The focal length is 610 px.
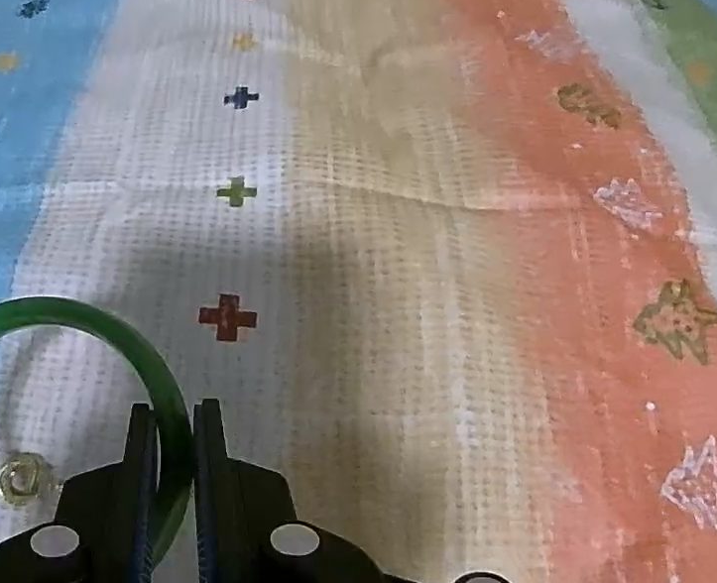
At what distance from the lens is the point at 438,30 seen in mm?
340

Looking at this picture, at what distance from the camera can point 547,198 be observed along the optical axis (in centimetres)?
26.8

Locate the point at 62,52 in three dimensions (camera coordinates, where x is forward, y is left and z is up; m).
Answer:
(0.294, 0.159, 0.137)

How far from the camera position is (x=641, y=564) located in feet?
0.615

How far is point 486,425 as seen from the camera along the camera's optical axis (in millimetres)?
206

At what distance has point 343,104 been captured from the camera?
0.286 meters

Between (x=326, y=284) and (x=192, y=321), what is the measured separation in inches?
2.02

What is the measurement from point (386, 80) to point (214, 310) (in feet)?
0.528

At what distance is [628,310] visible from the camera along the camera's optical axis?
0.243 m

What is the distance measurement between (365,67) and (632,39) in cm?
22.1

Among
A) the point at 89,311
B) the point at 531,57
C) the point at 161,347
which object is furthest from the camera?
the point at 531,57

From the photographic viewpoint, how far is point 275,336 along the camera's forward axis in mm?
212

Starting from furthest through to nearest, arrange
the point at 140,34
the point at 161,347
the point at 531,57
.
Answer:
the point at 531,57
the point at 140,34
the point at 161,347

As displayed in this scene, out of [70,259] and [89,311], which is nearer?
[89,311]

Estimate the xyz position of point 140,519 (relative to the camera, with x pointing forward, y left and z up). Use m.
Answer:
(0.081, 0.030, -0.034)

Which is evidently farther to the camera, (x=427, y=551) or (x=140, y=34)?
(x=140, y=34)

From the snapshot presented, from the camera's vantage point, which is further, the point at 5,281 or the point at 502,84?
the point at 502,84

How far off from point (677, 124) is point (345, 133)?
0.717 ft

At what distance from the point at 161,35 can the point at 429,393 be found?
0.793 ft

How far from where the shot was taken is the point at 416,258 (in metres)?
0.238

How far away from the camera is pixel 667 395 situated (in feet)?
0.738

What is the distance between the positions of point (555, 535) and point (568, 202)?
0.147m

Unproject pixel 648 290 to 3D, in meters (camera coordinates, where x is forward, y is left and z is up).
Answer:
(0.250, -0.131, 0.000)
